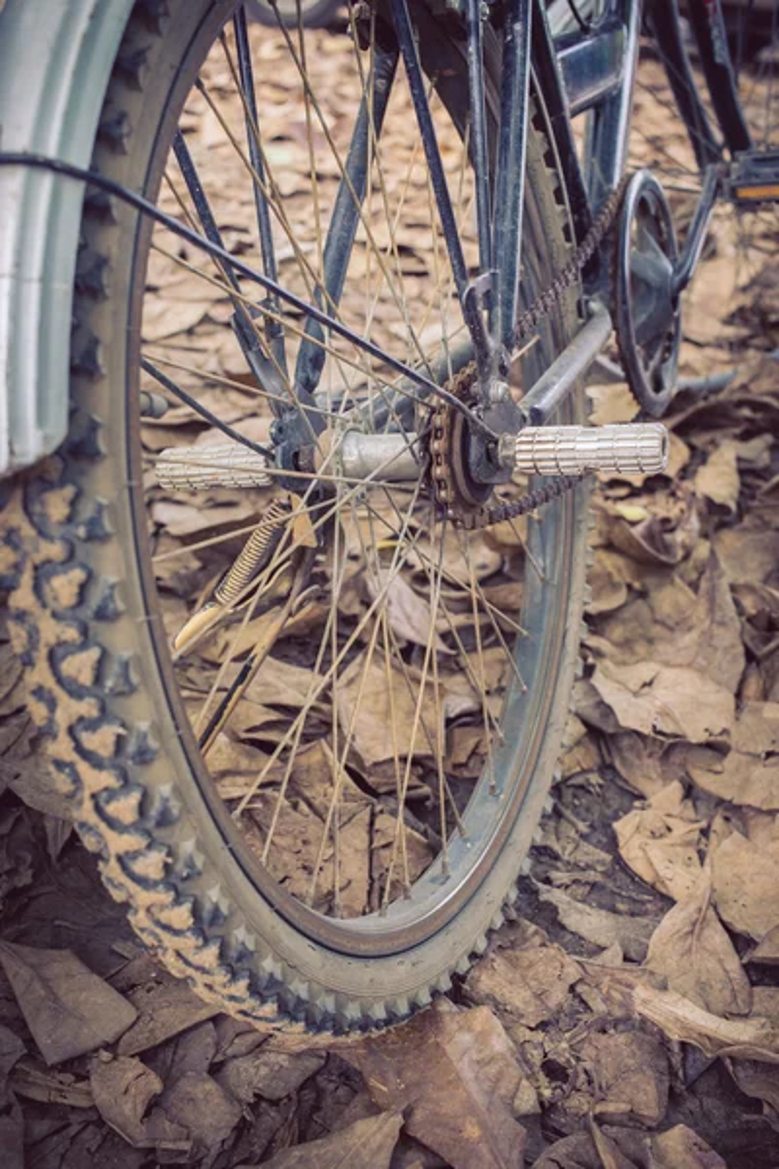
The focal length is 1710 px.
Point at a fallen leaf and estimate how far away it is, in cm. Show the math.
Position in the image: (680, 628)
Endpoints: (598, 628), (741, 630)
Size in pixels = √((741 - 598)² + (630 - 628)²) = 143 px
Real size ≈ 12.0 cm
Depth = focal length × real size / size in pixels = 1710 × 12.0 / 143 = 143.5 cm
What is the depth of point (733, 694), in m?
1.362
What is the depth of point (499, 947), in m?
1.162
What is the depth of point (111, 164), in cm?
84.1
